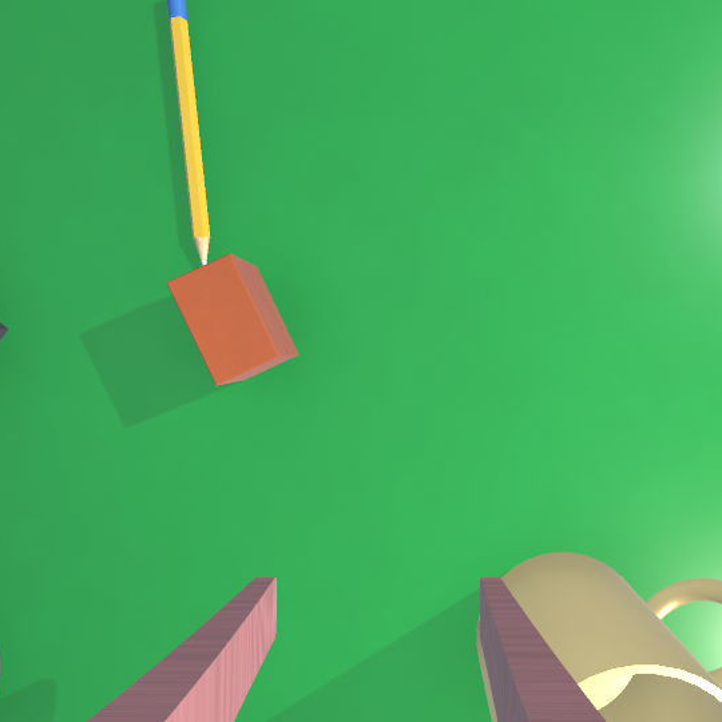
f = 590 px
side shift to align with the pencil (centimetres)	10.0 left
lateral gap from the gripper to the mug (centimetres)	8.9 right
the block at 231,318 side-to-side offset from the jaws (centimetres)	6.9 left
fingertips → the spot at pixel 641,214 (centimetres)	23.4
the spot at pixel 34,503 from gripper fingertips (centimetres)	23.0
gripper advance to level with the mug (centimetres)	5.4
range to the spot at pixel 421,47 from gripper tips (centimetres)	26.2
